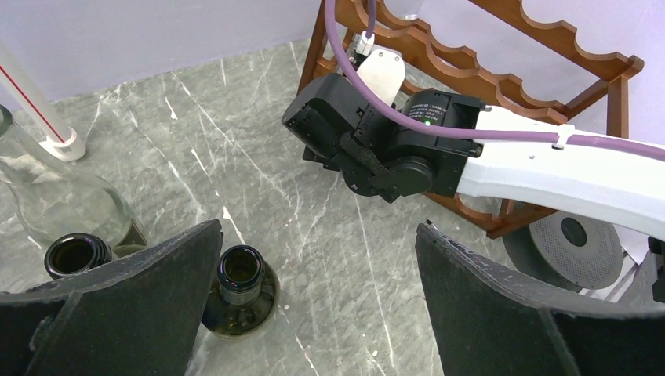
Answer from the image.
* **the spot at (125, 126) depth value:** 52.8 centimeters
* **the spot at (159, 163) vs the spot at (65, 193) closest:** the spot at (65, 193)
* **the spot at (390, 246) depth from viewpoint:** 56.1 centimeters
* **depth at the spot at (505, 282):** 8.3 centimeters
* **the spot at (97, 163) camera depth:** 49.2 centimeters
* **lens-to-spot at (286, 116) distance:** 31.2 centimeters
